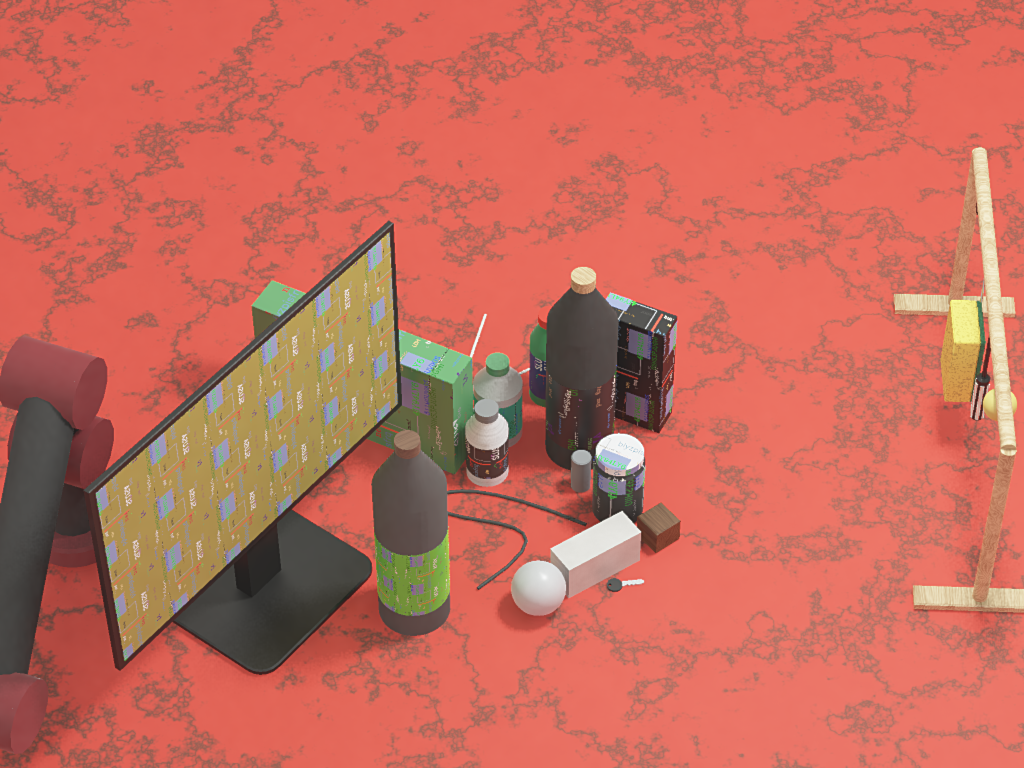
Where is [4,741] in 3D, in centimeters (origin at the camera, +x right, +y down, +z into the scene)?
(-57.2, 40.3, 318.2)

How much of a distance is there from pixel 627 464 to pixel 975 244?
708mm

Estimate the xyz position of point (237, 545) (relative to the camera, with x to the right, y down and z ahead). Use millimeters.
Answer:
(-324, 191, 3330)

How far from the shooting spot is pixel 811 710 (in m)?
3.34

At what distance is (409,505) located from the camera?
10.638 ft

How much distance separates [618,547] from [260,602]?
44.2 centimetres

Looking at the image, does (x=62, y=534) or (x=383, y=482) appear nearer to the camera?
(x=383, y=482)

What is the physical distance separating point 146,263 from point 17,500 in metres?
0.66

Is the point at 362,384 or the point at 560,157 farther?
the point at 560,157

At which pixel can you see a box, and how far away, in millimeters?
(644, 363), 3552 millimeters

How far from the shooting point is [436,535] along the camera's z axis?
329.6cm

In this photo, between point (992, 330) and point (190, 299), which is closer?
point (992, 330)

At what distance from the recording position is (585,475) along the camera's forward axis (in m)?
3.54

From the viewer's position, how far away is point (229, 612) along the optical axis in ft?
11.25

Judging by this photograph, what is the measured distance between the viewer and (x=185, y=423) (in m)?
3.10

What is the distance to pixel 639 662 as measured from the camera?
3.39 m

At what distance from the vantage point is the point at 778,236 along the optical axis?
3877 millimetres

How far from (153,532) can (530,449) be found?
634mm

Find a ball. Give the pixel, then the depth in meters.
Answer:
(538, 588), 3.391 meters
